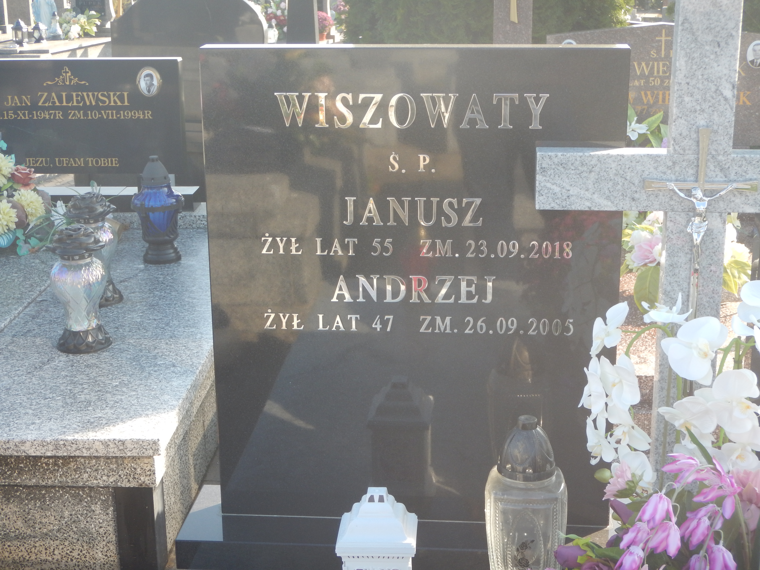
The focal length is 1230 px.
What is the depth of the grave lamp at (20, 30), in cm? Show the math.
Endpoints: (19, 19), (19, 45)
True span: about 24.9 cm
Apparent span = 45 - 19 = 26 px
Depth = focal length * true span / apparent span = 1230 * 24.9 / 26 = 1178.0 cm
